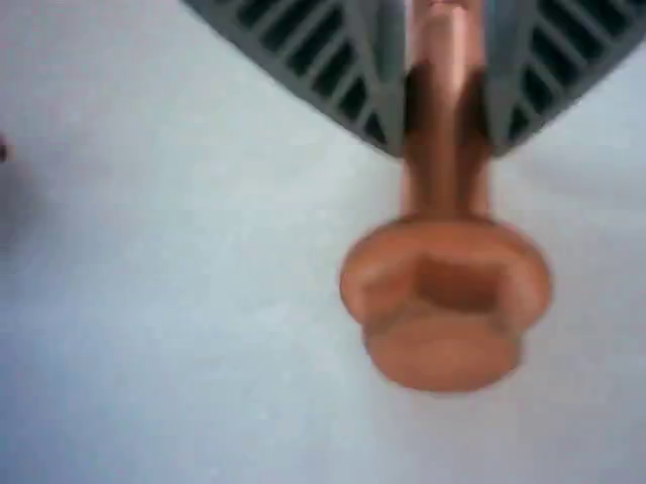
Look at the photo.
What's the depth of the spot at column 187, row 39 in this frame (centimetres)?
9.7 cm.
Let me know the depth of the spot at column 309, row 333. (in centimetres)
15.2 cm.
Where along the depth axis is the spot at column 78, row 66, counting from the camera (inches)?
4.0 in.
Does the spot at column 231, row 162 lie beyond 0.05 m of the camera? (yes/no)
Yes.
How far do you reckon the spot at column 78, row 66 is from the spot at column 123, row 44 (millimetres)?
12 mm.
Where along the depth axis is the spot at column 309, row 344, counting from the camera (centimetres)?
15.5 cm.
